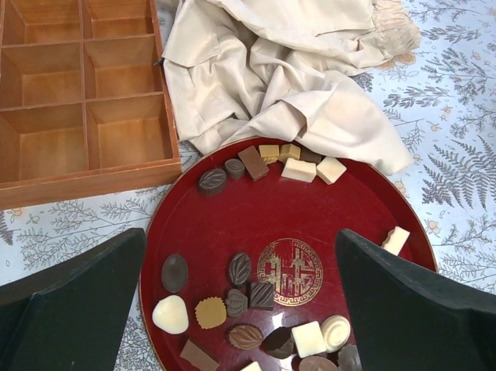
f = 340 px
In the camera image, which side of the gripper is the cream-white chocolate at (306, 333) on: left or right?
Answer:
Right
how far and which way, in camera directions (left/right, up/down, forward/back), is the red plate at (281, 215) from the cream-white chocolate at (306, 333)?
Answer:
Left by 0.7 inches, up by 4.2 inches, forward by 2.3 inches
